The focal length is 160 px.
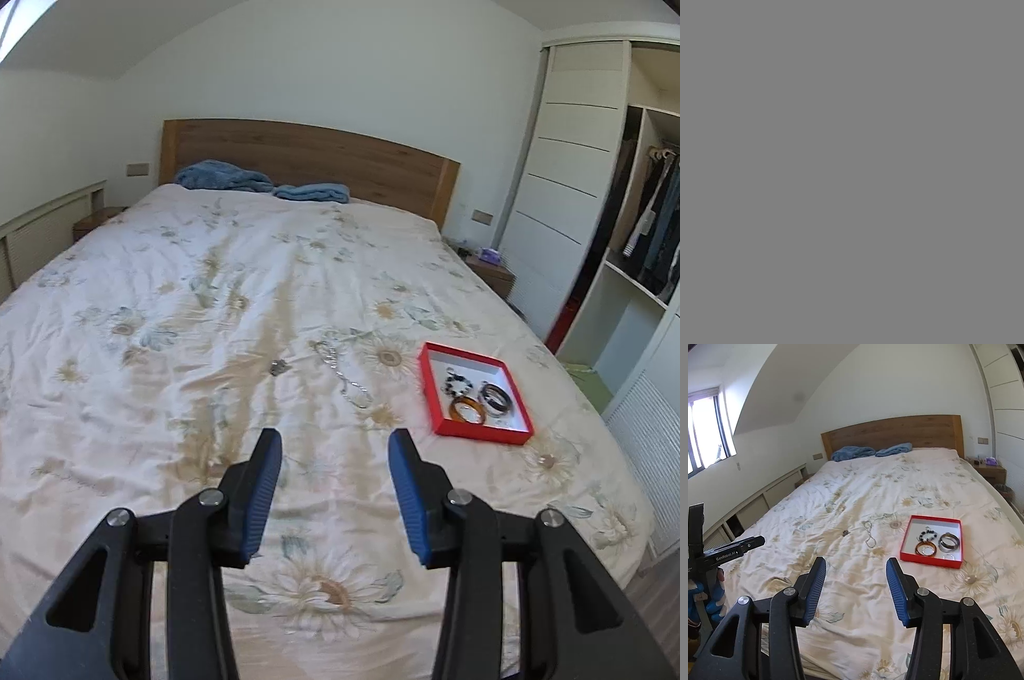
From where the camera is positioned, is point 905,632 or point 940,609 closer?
point 940,609

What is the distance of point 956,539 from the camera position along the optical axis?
485 mm

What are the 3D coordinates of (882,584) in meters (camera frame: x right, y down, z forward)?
(0.079, 0.209, 0.424)

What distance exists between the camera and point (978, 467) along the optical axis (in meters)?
1.333

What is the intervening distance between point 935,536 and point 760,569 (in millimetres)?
727

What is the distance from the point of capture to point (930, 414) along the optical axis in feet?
4.970

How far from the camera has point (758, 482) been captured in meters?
1.625

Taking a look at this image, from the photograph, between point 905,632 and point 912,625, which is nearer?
point 912,625

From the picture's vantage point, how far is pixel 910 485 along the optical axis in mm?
981

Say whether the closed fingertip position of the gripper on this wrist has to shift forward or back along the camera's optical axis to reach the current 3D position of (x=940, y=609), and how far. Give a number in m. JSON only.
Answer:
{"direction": "back", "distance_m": 0.067}

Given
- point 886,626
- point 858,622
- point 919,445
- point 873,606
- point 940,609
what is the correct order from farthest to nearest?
point 919,445 > point 873,606 > point 858,622 > point 886,626 > point 940,609

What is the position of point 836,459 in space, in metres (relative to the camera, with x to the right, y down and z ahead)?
(-0.228, -0.617, 1.770)

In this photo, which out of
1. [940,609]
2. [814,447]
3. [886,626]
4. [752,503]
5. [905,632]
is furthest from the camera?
[814,447]

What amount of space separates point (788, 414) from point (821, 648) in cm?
247.6

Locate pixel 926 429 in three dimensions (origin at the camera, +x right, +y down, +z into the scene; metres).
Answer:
(0.839, -1.006, 1.612)

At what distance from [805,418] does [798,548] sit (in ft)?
7.107

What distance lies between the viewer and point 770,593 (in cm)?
41.5

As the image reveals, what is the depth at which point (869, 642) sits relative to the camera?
270 mm

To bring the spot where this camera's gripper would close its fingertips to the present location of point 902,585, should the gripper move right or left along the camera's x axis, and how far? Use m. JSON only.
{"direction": "right", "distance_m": 0.026}

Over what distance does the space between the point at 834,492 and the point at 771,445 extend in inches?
54.20

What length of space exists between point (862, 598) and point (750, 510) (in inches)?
67.24

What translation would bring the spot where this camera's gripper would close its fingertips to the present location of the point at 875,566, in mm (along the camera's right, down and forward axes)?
(62, 133, 373)

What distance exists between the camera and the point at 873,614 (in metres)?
0.344

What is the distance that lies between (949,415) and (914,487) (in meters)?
1.347

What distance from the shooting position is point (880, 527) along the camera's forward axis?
0.653m

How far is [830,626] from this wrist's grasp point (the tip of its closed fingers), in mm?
312

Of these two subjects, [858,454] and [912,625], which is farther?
[858,454]
